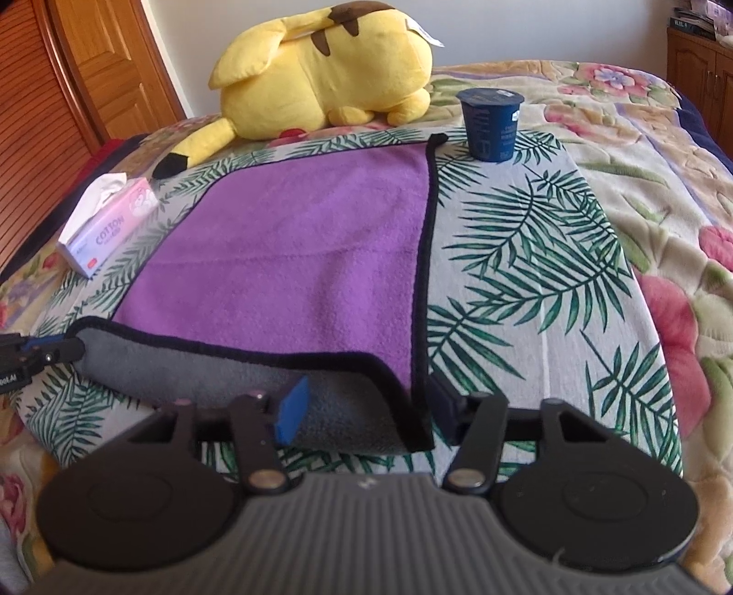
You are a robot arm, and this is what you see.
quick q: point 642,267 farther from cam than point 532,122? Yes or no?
No
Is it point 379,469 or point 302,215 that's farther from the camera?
Point 302,215
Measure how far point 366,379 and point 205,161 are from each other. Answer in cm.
53.5 centimetres
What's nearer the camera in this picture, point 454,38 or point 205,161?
Point 205,161
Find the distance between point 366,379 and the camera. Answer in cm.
14.1 centimetres
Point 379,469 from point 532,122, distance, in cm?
48.9 centimetres
